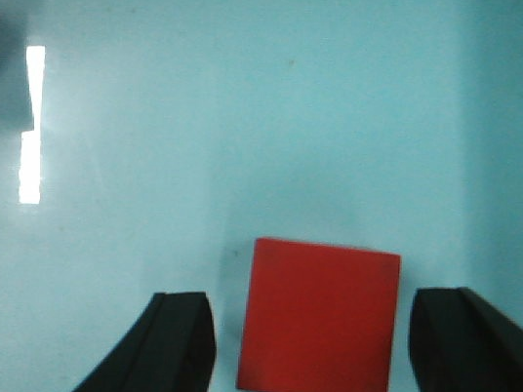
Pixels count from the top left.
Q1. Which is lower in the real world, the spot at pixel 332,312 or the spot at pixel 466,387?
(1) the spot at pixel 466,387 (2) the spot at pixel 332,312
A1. (2) the spot at pixel 332,312

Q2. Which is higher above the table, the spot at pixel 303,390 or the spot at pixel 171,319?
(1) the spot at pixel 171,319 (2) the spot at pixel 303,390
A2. (1) the spot at pixel 171,319

